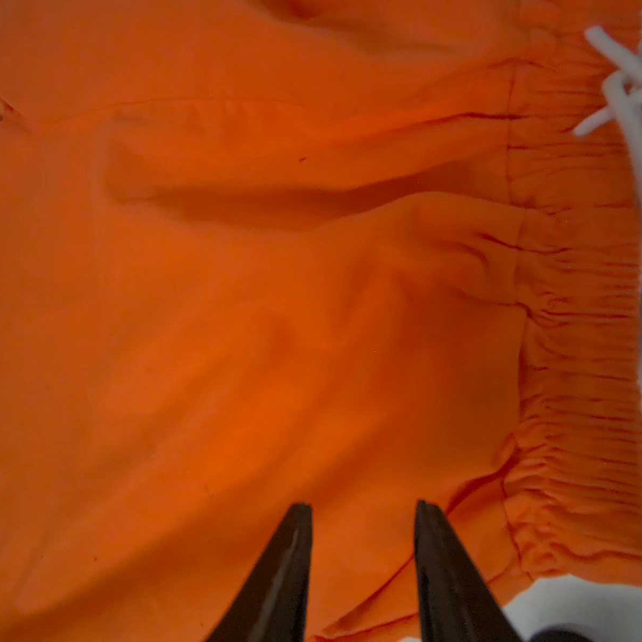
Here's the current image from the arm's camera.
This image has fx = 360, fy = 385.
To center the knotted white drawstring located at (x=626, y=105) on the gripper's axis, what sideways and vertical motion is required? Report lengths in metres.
Right by 0.099m and up by 0.094m.
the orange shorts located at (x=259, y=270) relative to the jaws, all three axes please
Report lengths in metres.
Left by 0.045m, up by 0.032m and forward by 0.095m.
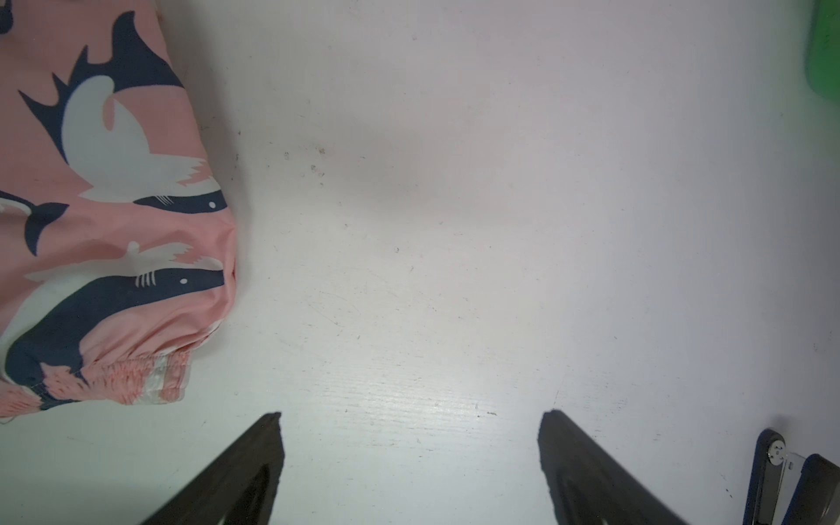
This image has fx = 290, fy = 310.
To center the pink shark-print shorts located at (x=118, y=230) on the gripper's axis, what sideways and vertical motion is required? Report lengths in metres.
Left by 0.203m and up by 0.014m.
